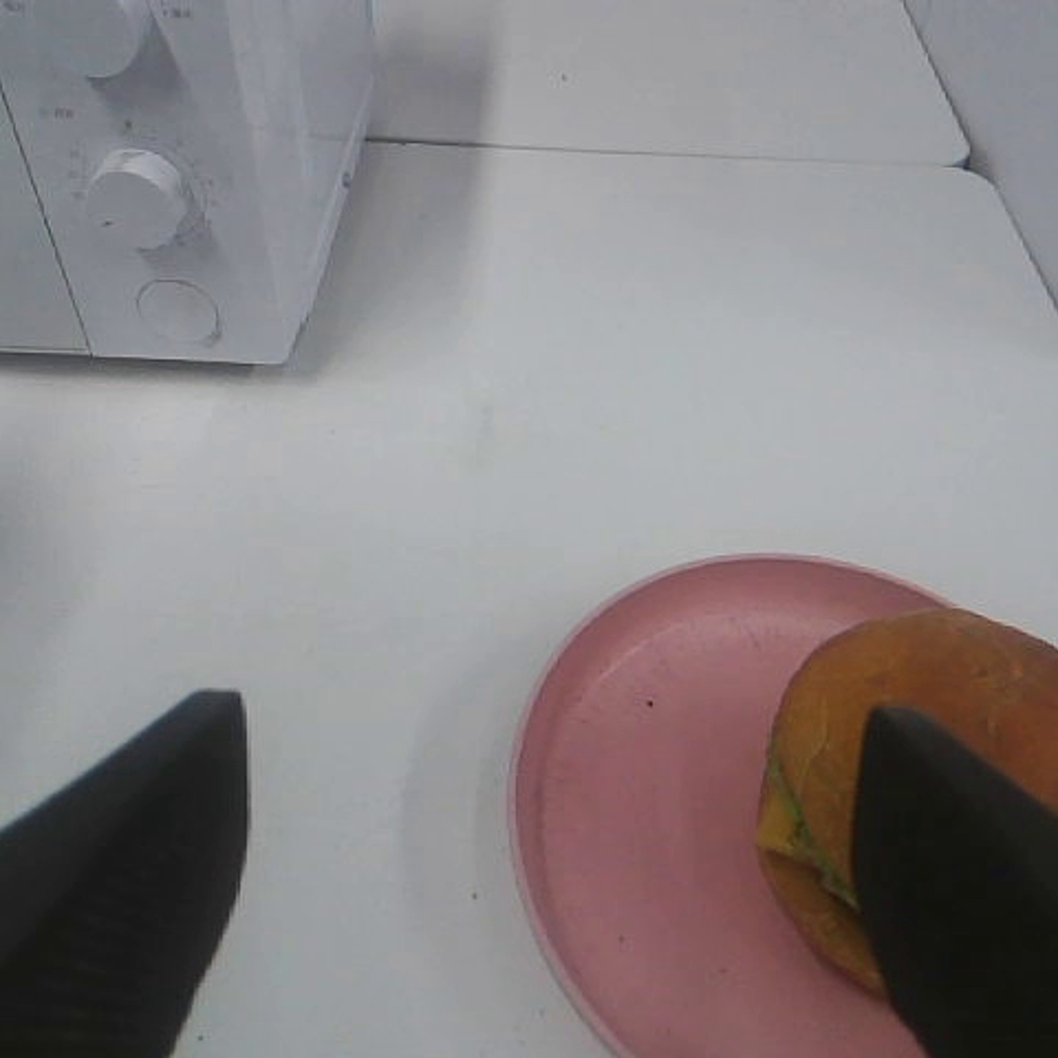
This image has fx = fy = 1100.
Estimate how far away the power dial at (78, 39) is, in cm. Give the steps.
True size: about 3.8 cm
Edges: (36, 39), (144, 39)
Apparent size = 144 - 36 = 108 px
Distance = focal length * true size / apparent size = 1100 * 3.8 / 108 = 38.7 cm
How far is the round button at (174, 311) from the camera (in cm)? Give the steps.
True size: about 3.5 cm
Edges: (139, 311), (217, 311)
Apparent size = 217 - 139 = 78 px
Distance = focal length * true size / apparent size = 1100 * 3.5 / 78 = 49.4 cm
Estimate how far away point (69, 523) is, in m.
0.469
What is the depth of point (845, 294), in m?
0.595
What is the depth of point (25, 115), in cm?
43.8
